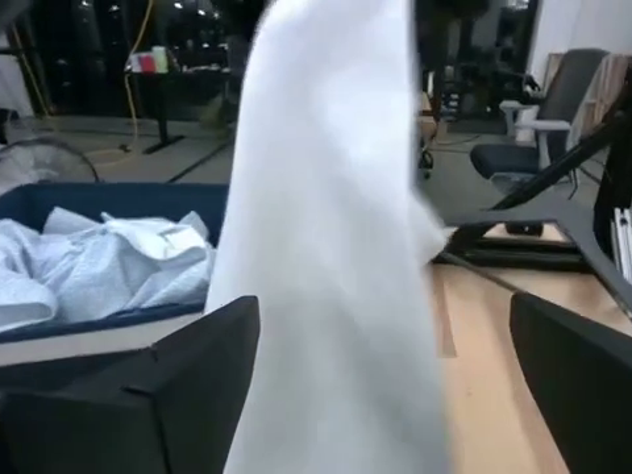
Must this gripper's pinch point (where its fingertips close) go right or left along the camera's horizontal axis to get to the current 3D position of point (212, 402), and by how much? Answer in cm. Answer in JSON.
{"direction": "left", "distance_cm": 3.8}

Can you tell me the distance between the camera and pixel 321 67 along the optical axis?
0.14m

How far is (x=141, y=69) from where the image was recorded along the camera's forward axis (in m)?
3.82

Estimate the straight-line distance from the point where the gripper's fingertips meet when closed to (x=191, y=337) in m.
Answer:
0.05

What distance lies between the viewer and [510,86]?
1.71 metres

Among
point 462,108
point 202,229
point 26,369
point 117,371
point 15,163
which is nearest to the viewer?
point 117,371

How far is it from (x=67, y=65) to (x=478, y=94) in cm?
400.5

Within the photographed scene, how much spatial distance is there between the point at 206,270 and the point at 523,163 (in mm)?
2256

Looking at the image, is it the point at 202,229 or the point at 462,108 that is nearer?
the point at 202,229

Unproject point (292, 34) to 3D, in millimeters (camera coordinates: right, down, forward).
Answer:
(-8, -68, 145)

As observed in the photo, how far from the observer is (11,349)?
31.6cm

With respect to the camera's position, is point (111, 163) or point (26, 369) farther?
point (111, 163)

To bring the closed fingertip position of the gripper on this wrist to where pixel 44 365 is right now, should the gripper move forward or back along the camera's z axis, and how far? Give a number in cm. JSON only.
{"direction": "forward", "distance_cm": 22.0}

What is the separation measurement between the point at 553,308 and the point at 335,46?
0.354 feet

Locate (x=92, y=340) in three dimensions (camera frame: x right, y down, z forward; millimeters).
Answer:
(-163, 76, 325)

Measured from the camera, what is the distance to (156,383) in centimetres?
6.4

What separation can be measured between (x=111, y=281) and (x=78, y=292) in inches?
0.99

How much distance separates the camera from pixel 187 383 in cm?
7.0

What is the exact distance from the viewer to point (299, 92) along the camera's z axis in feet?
0.47

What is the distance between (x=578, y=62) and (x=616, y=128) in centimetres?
199.5

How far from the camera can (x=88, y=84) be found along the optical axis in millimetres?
4270

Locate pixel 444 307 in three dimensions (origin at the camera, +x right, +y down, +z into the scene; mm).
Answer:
(168, 92, 544)

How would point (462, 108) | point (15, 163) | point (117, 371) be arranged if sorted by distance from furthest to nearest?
point (15, 163) → point (462, 108) → point (117, 371)

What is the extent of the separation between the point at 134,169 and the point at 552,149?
297.8 cm

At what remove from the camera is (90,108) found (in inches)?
171.72

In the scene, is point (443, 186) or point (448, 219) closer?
point (448, 219)

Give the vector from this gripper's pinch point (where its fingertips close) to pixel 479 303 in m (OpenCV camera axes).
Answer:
(0.199, 0.068, 0.443)
